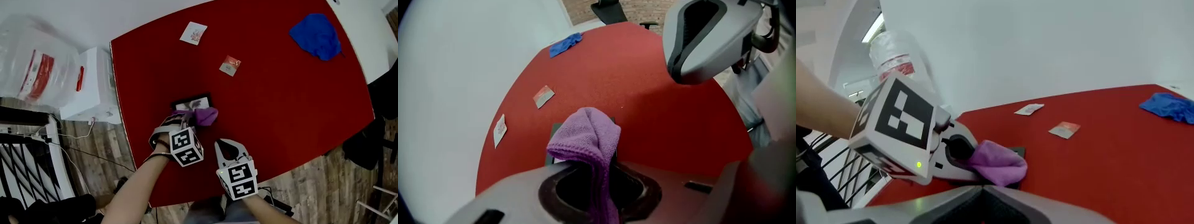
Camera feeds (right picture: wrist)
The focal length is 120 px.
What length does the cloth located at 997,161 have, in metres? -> Best guess, 0.088 m.
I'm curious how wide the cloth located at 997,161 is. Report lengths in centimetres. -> I'd say 6.0 cm.
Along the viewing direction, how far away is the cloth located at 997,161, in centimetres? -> Depth: 19.0 cm.
